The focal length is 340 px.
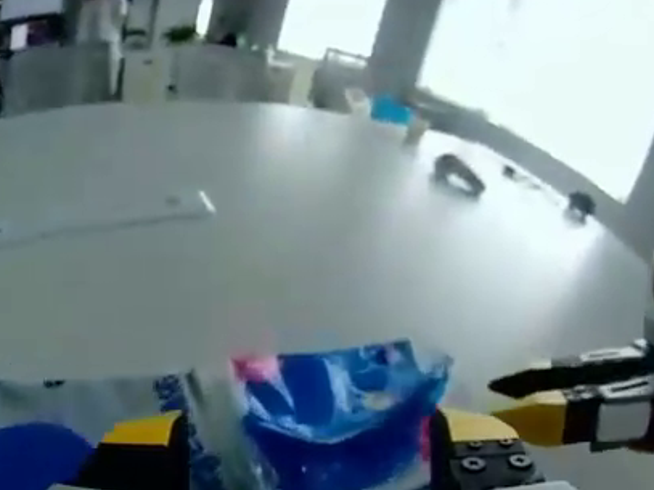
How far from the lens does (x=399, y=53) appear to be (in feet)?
8.20

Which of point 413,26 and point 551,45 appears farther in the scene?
point 413,26

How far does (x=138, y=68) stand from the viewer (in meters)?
2.14

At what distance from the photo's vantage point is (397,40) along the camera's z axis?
2.47 metres

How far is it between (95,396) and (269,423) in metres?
0.09

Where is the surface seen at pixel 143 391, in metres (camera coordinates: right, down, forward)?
(-0.095, 0.076, 0.148)

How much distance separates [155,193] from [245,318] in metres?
0.20

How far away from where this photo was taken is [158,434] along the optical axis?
80 millimetres

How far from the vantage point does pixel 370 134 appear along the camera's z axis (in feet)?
2.94

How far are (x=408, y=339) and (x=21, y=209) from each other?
403mm

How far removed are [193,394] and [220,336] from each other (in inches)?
2.49

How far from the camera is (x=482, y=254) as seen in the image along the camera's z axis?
1.423 feet

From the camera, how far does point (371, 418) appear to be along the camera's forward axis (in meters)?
0.17

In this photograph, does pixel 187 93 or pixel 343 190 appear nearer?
pixel 343 190

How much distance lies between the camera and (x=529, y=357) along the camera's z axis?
0.28 m

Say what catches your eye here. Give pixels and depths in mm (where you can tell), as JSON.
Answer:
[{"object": "white table", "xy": [285, 246], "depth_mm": 322}, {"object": "long thin strip", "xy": [76, 219], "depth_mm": 268}, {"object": "crumpled blue snack packet", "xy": [330, 415], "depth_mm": 169}, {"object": "blue disc", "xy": [4, 468]}]

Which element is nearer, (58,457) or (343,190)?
(58,457)

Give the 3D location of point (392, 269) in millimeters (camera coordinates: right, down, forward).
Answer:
(66, 24, 338)
